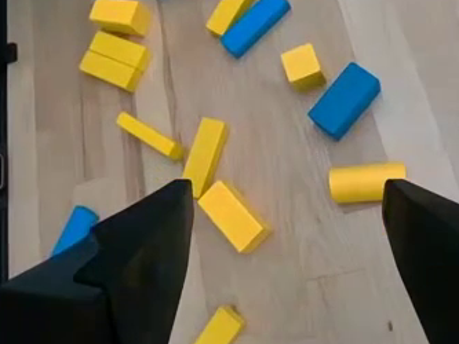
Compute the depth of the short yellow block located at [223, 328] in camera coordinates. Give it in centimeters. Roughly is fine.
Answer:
37 centimetres
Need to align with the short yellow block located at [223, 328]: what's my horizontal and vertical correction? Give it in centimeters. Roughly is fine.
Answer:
left by 3 centimetres, down by 24 centimetres
